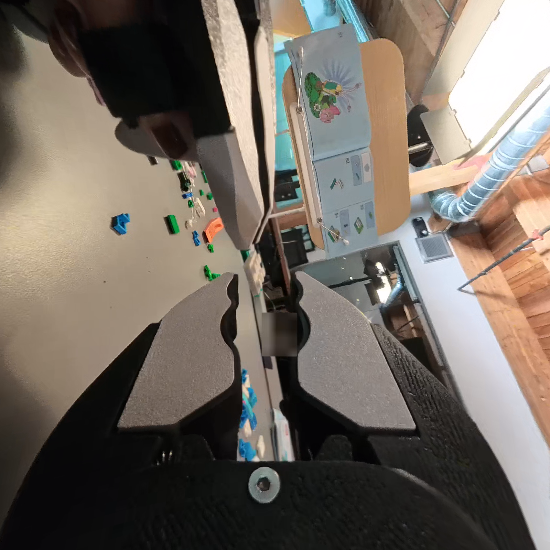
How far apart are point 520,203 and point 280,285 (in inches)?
101.05

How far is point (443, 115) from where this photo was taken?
0.814m

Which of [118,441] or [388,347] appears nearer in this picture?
[118,441]

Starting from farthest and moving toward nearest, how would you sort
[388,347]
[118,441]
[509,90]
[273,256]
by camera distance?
[273,256], [509,90], [388,347], [118,441]

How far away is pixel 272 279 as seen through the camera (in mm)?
1970

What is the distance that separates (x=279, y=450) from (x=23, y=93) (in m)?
0.472

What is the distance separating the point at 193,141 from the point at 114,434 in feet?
0.332

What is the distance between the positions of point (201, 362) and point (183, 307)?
28mm

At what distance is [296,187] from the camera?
352.6 cm

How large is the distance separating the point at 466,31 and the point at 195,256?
820 mm

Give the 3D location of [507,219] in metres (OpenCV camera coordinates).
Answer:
(2.800, -0.648, 3.498)

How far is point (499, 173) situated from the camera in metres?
2.465

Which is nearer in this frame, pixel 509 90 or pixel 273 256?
pixel 509 90

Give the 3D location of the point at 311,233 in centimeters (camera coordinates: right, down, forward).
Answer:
(7.3, -8.1, 58.1)

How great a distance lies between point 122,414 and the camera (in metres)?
0.061

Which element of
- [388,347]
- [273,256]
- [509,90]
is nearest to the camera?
[388,347]

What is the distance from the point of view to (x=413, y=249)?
4.138 meters

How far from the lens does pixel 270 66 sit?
0.142m

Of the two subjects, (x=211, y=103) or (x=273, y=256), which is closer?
(x=211, y=103)

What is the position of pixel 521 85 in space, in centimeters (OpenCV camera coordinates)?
(50.4, -38.4, 61.6)

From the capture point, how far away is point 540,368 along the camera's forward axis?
3.280 m

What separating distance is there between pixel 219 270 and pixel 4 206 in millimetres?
274

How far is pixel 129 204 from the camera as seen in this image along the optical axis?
187mm
